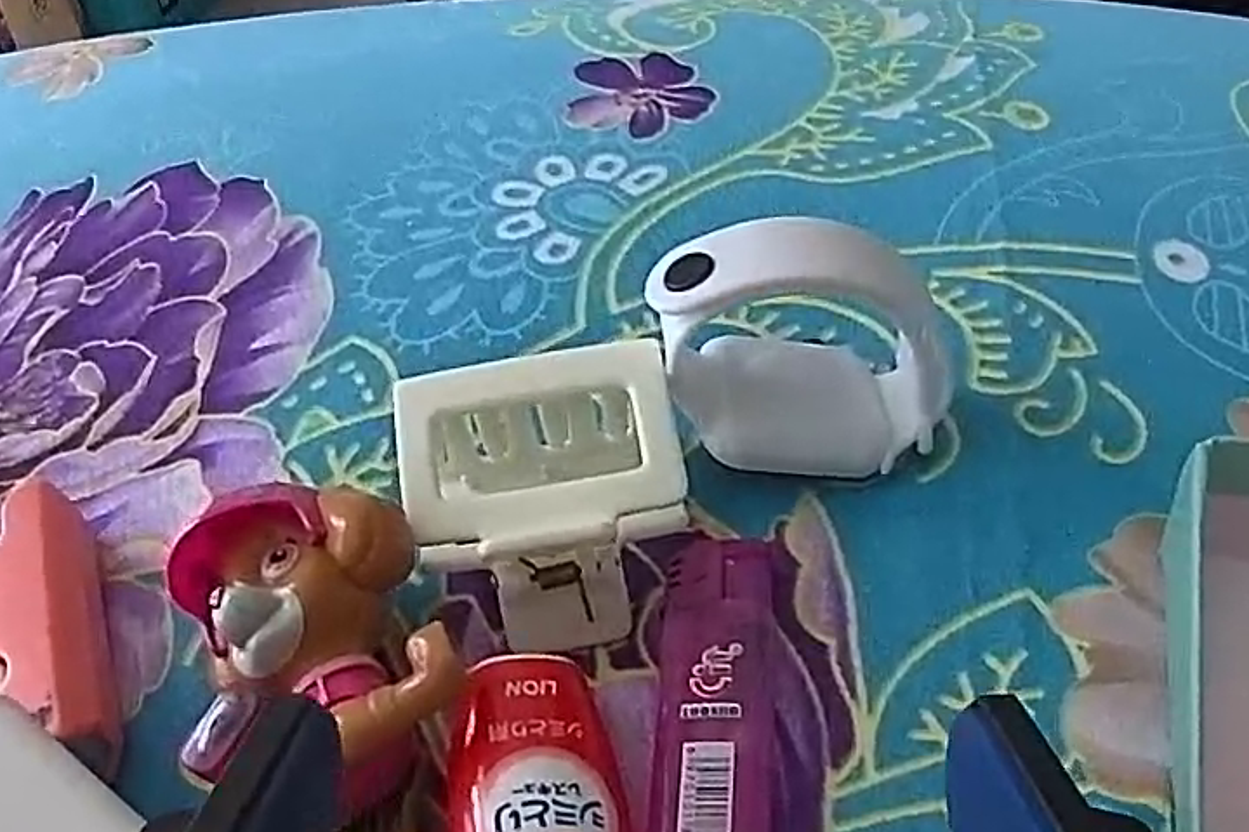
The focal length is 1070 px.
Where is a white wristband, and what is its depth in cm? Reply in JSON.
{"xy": [796, 353], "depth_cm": 21.6}
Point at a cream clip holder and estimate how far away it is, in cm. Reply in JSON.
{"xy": [535, 457], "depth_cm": 19.0}
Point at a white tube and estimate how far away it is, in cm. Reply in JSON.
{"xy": [23, 805], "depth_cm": 13.1}
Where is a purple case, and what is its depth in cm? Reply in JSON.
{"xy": [718, 770], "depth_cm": 16.1}
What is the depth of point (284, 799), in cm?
9.7
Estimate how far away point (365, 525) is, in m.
0.173
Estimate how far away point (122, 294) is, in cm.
27.5
